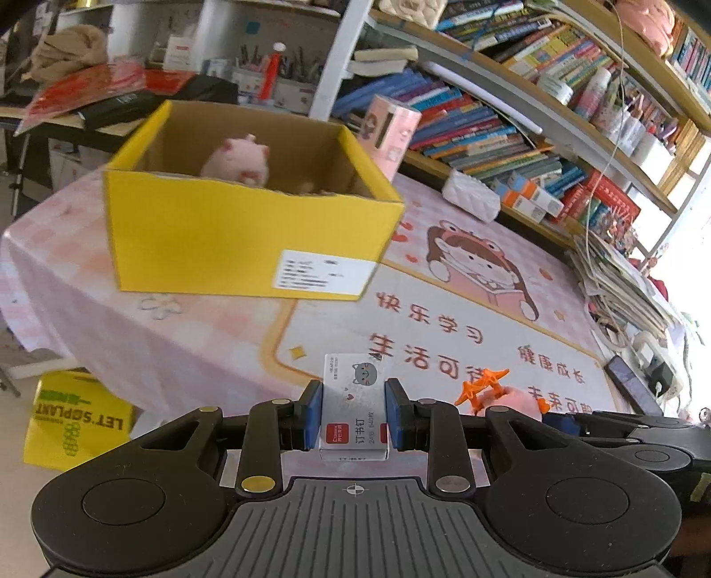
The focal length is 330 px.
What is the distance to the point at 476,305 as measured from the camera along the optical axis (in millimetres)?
417

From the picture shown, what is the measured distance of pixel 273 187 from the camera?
0.430m

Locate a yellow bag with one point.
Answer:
(76, 422)

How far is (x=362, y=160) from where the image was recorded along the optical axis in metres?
0.333

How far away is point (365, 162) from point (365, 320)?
16.4 centimetres

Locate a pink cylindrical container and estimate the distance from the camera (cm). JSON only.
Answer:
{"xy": [394, 133], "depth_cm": 46.1}

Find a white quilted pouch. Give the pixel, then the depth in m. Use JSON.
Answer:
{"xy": [471, 196], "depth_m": 0.618}

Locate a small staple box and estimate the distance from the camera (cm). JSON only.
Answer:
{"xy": [354, 403], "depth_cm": 13.5}

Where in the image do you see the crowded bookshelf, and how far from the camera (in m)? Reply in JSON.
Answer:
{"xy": [511, 116], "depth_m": 0.615}

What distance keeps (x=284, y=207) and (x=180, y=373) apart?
0.163 metres

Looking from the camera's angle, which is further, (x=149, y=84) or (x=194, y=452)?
(x=149, y=84)

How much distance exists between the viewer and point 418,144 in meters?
0.714

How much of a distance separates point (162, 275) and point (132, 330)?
0.178ft

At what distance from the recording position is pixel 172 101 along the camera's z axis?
0.970 ft

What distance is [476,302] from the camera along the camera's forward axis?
42.4 centimetres

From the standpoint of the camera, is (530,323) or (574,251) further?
(574,251)

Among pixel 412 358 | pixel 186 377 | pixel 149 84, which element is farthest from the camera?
pixel 149 84

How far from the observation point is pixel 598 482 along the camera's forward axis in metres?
0.050

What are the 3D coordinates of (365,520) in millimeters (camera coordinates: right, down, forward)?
(1, 38, 51)

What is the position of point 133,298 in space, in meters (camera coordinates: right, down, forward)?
(-0.194, -0.008, 0.242)

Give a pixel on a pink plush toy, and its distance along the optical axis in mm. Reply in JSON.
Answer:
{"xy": [237, 162], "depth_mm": 301}

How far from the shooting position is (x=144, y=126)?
0.225 meters

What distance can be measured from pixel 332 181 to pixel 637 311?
2.229ft
